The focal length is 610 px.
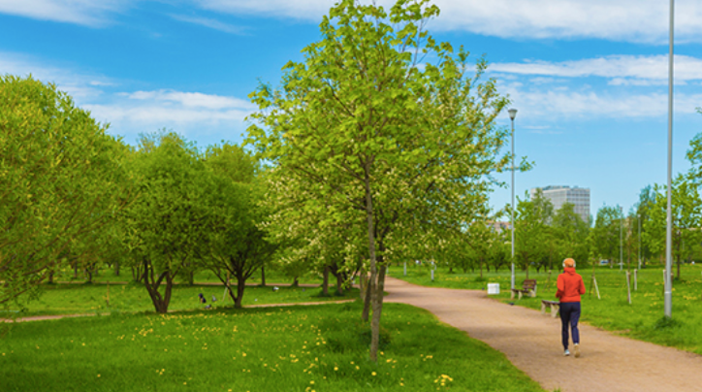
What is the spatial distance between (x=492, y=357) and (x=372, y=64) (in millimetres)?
6181

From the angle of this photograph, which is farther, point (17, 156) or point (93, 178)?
point (93, 178)

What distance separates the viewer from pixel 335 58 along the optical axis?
1008 centimetres

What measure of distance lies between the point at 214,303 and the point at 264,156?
73.3 feet

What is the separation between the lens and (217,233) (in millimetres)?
22833

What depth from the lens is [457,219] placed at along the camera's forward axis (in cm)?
1384

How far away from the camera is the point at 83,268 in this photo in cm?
1237

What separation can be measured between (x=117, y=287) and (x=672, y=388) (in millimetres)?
44897

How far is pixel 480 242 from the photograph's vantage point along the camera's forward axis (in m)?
14.4

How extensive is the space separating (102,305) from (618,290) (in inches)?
1089

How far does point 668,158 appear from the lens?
16581 millimetres

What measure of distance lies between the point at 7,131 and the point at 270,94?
4056 millimetres

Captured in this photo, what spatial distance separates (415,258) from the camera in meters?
13.5

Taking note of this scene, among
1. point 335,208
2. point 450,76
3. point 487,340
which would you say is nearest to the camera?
point 450,76

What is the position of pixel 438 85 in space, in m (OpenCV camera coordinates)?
(1.40, -1.74, 9.61)

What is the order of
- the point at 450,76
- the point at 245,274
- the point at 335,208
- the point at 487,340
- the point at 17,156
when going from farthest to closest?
the point at 245,274, the point at 487,340, the point at 335,208, the point at 450,76, the point at 17,156

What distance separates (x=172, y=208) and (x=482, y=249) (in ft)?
39.8

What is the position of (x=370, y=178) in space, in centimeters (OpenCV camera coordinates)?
(38, -33, 1141)

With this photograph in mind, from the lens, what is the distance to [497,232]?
50.0 feet

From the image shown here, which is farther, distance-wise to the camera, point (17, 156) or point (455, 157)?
point (455, 157)

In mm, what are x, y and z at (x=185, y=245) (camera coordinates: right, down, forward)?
(-5985, 1826, 22770)

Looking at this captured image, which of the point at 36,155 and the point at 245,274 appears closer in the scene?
the point at 36,155

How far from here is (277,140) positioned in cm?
1038
